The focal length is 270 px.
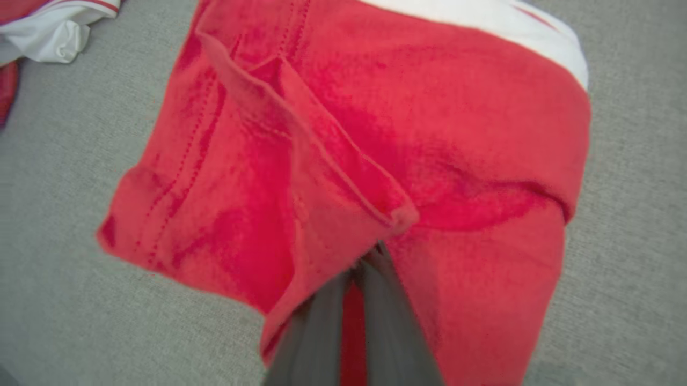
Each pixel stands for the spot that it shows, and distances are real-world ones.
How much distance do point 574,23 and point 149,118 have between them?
0.868 feet

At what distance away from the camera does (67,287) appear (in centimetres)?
15.9

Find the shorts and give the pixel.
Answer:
[375, 134]

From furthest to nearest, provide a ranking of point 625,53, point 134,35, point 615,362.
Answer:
point 134,35, point 625,53, point 615,362

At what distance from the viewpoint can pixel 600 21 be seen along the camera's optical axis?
145 mm

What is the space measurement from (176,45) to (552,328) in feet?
0.886

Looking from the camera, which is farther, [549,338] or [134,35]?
[134,35]

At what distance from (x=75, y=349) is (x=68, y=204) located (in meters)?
0.092

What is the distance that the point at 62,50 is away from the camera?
0.600ft

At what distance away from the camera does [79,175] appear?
6.65 inches

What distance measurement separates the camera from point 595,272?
116 millimetres

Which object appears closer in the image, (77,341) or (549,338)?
(549,338)

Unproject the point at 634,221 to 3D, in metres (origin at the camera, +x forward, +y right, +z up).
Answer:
(0.118, 0.137, -0.014)

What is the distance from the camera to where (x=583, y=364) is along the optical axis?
109mm

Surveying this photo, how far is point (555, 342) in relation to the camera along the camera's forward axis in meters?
0.113

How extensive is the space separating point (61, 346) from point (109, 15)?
0.777ft

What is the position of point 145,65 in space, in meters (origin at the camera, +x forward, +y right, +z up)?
(0.177, -0.136, 0.088)

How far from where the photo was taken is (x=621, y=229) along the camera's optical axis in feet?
0.387
